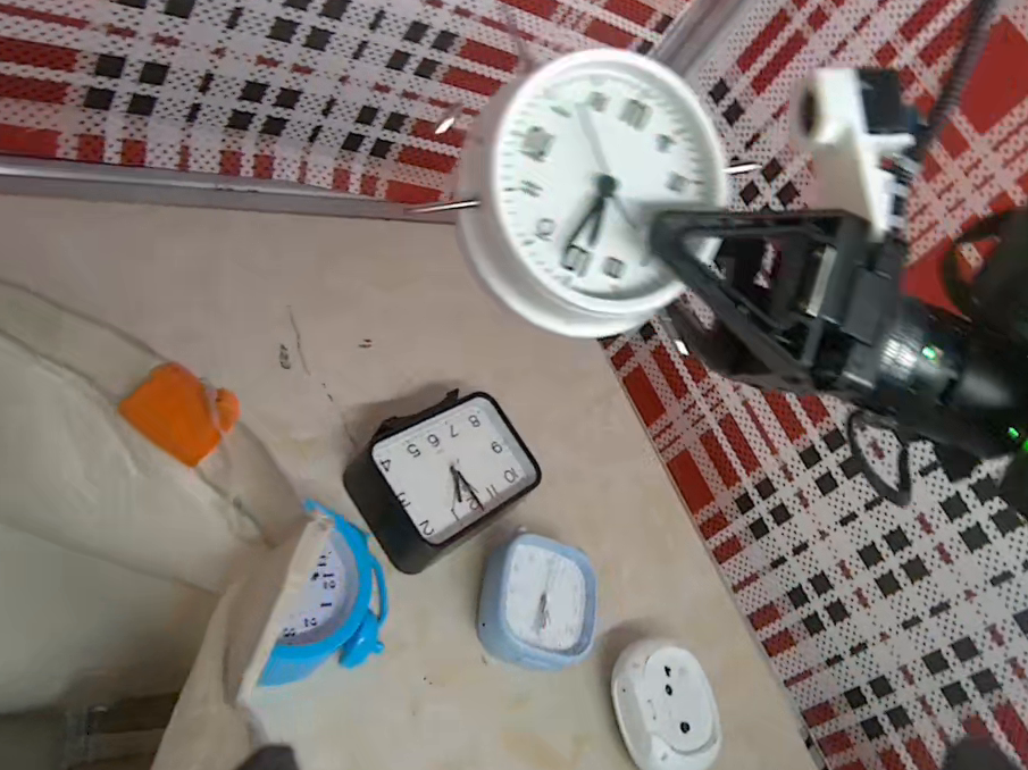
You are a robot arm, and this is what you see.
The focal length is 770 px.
To grasp the square blue-framed alarm clock located at column 543, row 584, what opening width is needed? Answer in a sentence. I'd say 9.9 cm.
At what distance from the camera does the square blue-framed alarm clock located at column 543, row 584 appear? Tell me briefly. Around 61.9 cm.
